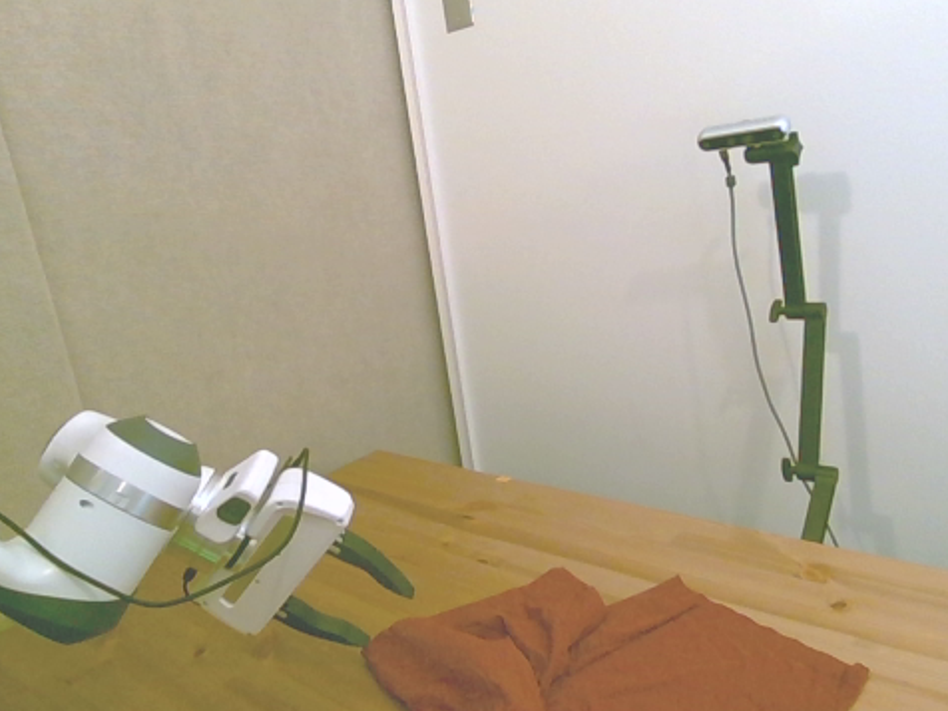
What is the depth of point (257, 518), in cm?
71.0
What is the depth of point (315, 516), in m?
0.72
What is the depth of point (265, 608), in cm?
77.7
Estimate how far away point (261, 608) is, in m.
0.78
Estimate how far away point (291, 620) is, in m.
0.79
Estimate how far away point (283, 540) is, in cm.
73.3
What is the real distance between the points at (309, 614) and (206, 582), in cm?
10.5
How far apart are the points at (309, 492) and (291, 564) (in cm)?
8.4
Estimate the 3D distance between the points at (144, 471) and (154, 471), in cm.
0.7
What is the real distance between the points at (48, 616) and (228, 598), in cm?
21.4
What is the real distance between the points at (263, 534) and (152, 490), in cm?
14.2
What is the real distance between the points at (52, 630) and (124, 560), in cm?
6.7
